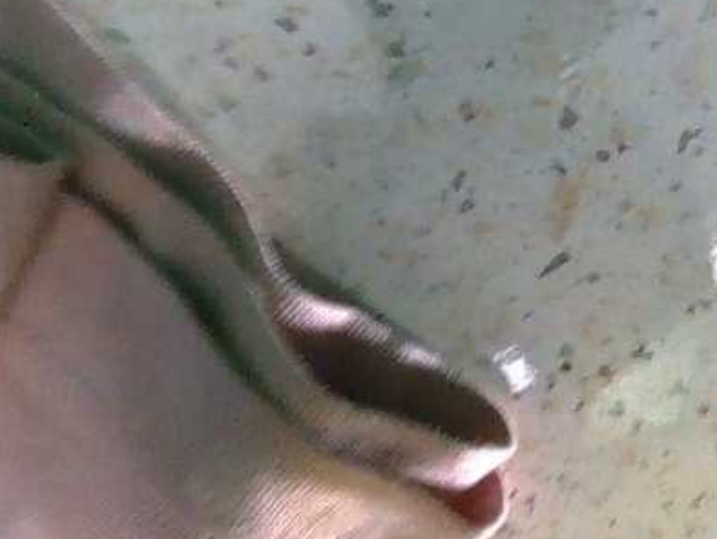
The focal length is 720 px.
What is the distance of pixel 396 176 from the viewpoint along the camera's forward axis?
87mm

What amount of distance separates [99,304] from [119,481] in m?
0.03

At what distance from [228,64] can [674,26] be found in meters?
0.05

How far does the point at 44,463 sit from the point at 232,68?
6.9 centimetres

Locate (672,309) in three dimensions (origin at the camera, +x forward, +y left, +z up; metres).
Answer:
(0.089, -0.041, -0.005)

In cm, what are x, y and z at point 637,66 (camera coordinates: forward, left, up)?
(7.8, -3.1, 2.2)

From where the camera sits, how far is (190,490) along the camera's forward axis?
0.358 ft

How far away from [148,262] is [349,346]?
0.03 metres

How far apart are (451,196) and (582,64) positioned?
0.02m

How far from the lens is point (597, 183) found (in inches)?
3.31

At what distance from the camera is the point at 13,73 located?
0.09m

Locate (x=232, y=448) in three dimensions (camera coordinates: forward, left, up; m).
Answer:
(0.104, 0.018, -0.026)

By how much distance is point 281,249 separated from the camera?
0.306 feet

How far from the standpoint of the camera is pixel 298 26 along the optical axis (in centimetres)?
8.2

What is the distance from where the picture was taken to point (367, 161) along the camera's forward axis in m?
0.09

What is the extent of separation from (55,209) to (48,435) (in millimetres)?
37

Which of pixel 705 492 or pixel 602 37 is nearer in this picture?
pixel 602 37

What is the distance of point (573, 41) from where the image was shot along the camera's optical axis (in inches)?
3.09

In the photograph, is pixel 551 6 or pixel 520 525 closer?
pixel 551 6

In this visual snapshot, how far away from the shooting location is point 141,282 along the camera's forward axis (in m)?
0.10

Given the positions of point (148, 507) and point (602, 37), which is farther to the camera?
point (148, 507)
